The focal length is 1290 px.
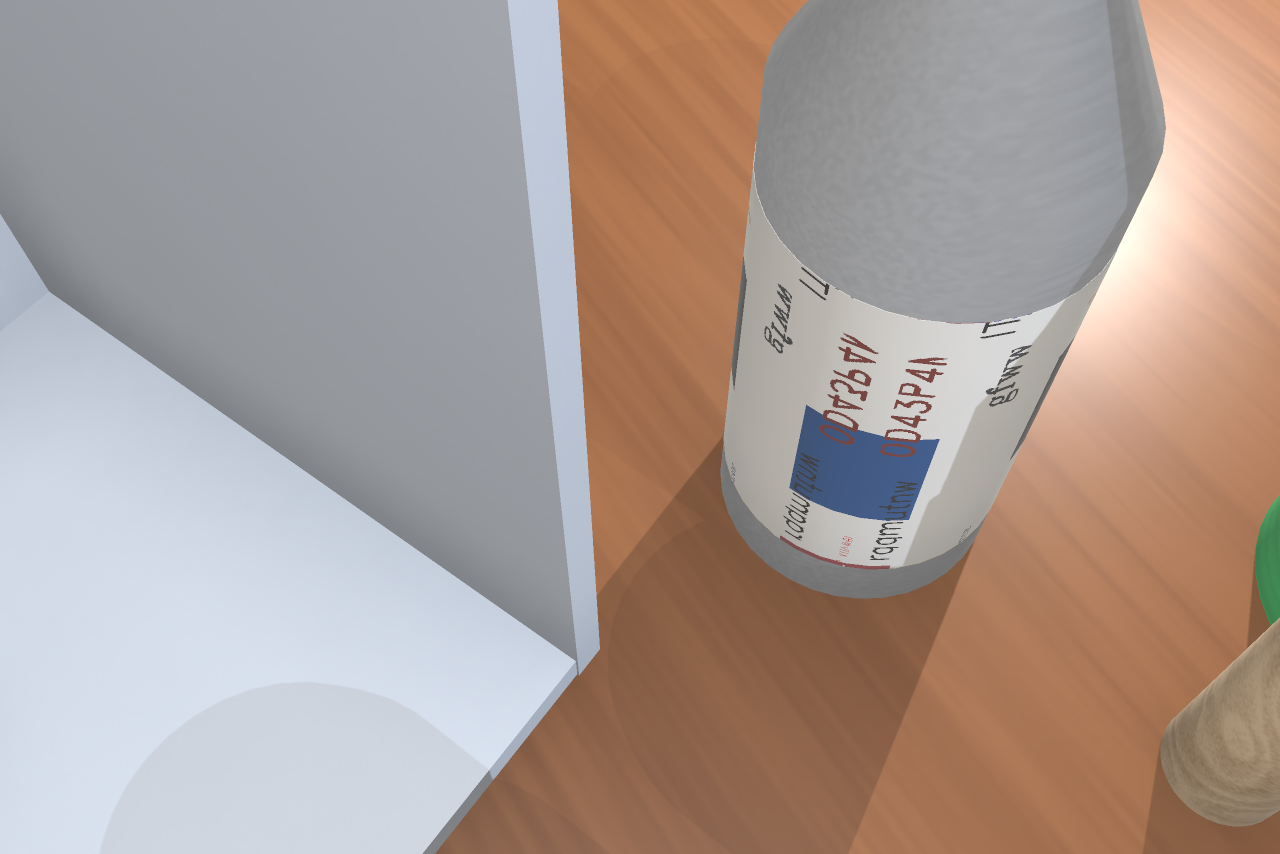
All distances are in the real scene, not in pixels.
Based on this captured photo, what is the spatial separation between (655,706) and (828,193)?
12.7 cm

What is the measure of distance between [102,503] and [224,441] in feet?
0.10

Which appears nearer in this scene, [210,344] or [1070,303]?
[1070,303]

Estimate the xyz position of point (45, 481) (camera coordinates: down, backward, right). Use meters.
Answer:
(0.012, -0.290, -0.134)

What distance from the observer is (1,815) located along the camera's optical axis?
0.25 m

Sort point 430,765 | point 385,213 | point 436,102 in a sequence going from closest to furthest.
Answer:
point 436,102
point 385,213
point 430,765

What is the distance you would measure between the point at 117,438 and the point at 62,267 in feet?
0.13

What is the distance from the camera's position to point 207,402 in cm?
30.1

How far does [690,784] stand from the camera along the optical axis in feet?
0.86

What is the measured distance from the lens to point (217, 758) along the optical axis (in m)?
0.26

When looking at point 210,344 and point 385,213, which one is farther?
point 210,344

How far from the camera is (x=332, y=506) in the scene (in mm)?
287

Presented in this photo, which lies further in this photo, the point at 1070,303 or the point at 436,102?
the point at 1070,303

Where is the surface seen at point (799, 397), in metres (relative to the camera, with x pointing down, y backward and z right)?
(-0.005, -0.230, 0.028)

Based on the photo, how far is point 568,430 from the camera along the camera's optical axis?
0.20 meters

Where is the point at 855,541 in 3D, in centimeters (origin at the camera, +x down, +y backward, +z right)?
(2.3, -26.1, 4.4)

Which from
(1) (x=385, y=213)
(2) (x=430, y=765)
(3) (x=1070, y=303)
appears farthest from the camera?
(2) (x=430, y=765)

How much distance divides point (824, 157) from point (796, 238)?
17 mm

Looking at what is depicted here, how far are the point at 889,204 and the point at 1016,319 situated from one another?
3.1 centimetres

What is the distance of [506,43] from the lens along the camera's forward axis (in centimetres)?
12.8

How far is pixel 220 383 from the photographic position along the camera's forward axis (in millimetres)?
283

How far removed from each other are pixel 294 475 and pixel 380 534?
0.084 ft

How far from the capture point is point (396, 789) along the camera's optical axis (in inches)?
10.00
